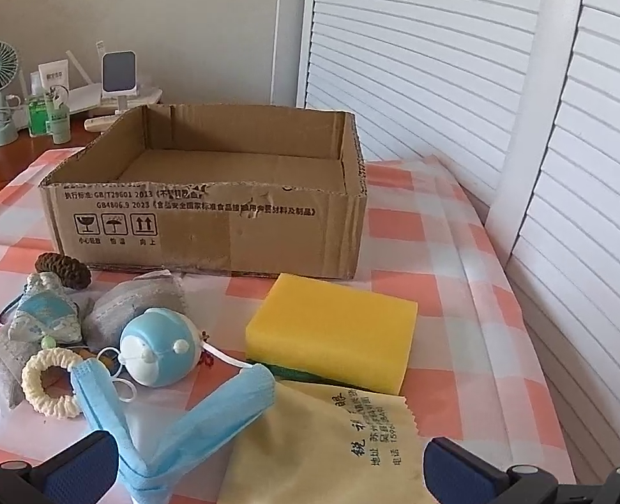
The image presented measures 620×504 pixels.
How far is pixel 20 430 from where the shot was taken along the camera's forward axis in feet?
0.757

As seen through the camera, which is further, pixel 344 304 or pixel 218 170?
pixel 218 170

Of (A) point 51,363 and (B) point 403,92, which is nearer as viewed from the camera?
(A) point 51,363

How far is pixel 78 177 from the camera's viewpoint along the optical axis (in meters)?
0.393

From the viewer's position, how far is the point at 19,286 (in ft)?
1.138

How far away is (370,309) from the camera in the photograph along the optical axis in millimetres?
306

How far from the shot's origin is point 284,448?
233 mm

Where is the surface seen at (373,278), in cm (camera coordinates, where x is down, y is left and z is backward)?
(2.1, -5.2, -39.0)

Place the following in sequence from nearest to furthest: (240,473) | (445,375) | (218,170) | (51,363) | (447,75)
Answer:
(240,473)
(51,363)
(445,375)
(218,170)
(447,75)

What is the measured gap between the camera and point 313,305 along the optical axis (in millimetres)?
307

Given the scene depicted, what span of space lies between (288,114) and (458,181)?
0.243 metres

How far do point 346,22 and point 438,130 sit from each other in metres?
0.371

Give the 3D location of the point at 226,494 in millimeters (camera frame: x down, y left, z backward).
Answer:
(120, 41, -214)

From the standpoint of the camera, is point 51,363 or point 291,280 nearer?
point 51,363

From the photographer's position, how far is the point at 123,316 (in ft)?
0.943

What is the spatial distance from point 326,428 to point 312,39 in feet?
3.218

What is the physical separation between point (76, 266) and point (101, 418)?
0.166 metres

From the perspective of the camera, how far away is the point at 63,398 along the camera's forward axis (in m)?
0.242

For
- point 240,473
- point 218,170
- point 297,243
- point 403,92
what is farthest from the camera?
point 403,92

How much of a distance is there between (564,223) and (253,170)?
33.1 cm

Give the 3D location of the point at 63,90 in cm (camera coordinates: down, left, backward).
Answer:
(-30.3, 42.3, -73.2)

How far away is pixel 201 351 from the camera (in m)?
0.276

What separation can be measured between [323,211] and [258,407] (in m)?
0.160
